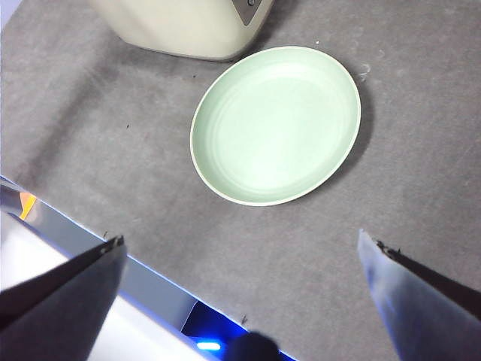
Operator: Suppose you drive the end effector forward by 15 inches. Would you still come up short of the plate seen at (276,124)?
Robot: Nope
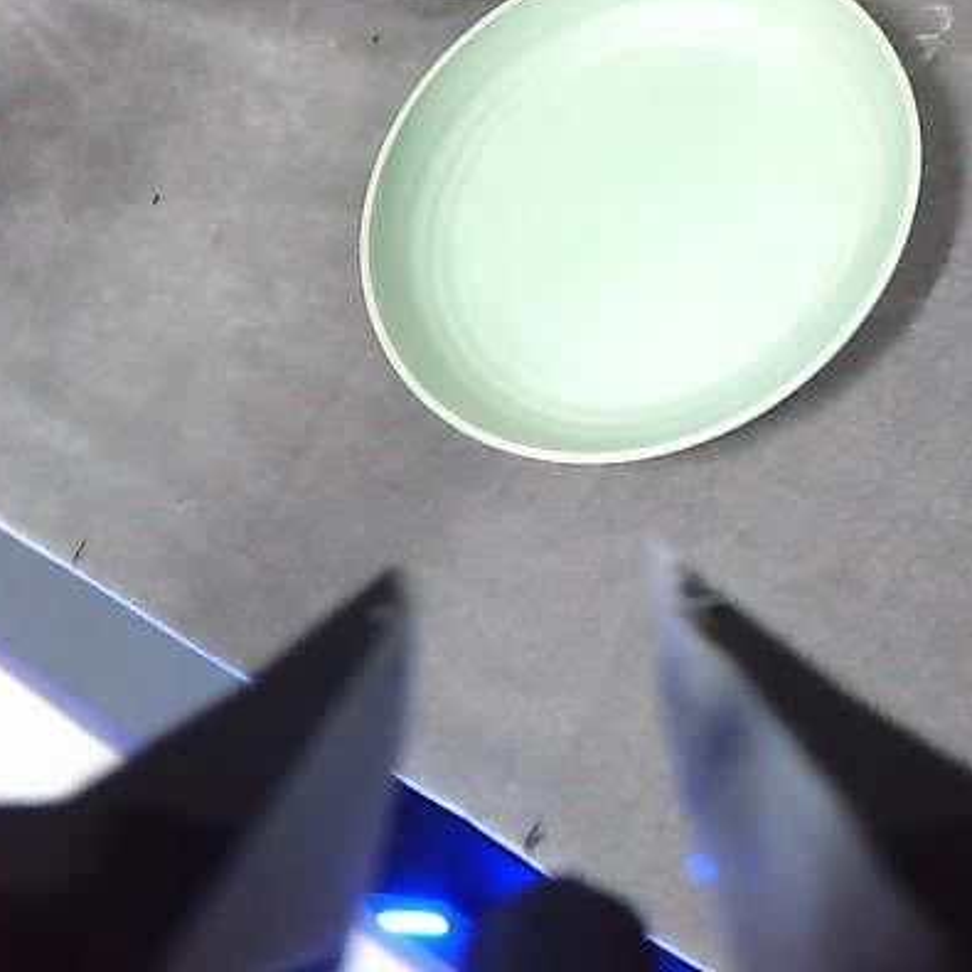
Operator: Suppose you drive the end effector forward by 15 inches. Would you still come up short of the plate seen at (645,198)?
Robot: Nope
